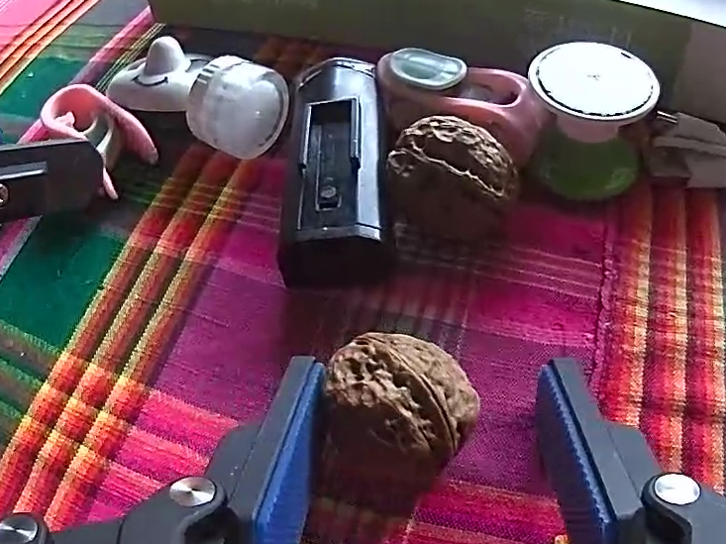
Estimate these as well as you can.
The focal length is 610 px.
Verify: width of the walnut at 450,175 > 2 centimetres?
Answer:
yes
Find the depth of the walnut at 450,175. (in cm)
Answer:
13.8 centimetres, roughly.
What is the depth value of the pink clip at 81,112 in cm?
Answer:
The pink clip at 81,112 sits about 17.2 centimetres away.
